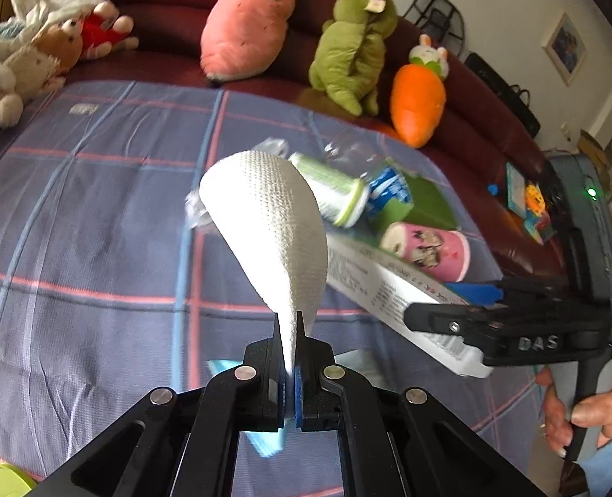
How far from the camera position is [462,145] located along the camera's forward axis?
41.49 inches

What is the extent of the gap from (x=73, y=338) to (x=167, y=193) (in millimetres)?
163

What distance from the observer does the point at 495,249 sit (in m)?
0.766

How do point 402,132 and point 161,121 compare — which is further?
point 402,132

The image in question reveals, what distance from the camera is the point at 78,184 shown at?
7.54 inches

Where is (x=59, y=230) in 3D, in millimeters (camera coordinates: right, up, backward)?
(-216, 18, -159)

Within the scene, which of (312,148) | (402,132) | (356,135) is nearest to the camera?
(312,148)

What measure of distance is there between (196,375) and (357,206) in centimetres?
21.0

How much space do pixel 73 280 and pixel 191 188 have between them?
0.485ft

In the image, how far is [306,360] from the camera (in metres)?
0.084

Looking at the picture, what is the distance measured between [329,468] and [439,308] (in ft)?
0.453

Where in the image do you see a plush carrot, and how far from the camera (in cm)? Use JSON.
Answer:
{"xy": [417, 99], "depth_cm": 79.9}

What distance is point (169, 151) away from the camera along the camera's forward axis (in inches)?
10.63

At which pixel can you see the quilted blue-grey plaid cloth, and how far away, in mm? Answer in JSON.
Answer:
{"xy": [76, 242], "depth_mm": 164}

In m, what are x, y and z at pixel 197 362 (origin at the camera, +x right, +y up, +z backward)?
(-0.073, -0.078, -0.159)

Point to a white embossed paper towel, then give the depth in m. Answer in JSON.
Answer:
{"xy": [269, 225], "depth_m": 0.118}

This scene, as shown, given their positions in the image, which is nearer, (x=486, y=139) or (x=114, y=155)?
(x=114, y=155)

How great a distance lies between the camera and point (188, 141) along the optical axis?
29.2cm

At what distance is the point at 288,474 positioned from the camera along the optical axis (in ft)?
0.439

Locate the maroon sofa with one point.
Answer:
(171, 25)

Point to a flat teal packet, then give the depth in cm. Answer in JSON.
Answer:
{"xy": [265, 441], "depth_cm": 14.3}

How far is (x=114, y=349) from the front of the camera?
13.8 centimetres
